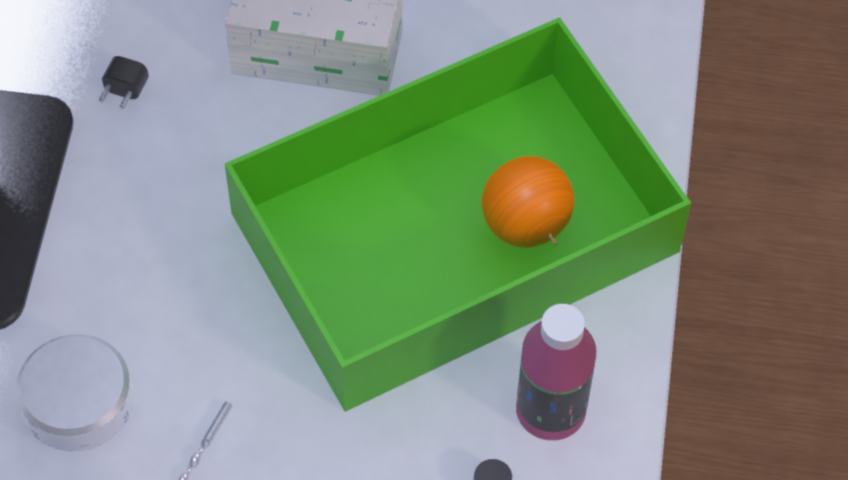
The can at pixel x=75, y=392 appears at a camera distance of 1.52m.
Seen from the camera, the charger at pixel x=124, y=79 lies at a depth of 1.67m.
The camera's distance to the spot at pixel x=294, y=27 comes out to 1.65m.
distance from the box at pixel x=316, y=42 to the charger at pixel x=124, y=79 is roughly 0.16m
A straight line from the spot at pixel x=841, y=333 to the can at pixel x=75, y=392 would be 1.16m long.
The distance from the spot at pixel x=562, y=277 to the spot at pixel x=254, y=186 is 0.26m.
The z-distance from the camera to the box at pixel x=316, y=42 is 1.65m.
The spot at pixel x=254, y=186 lies at roughly 1.61m from the camera.
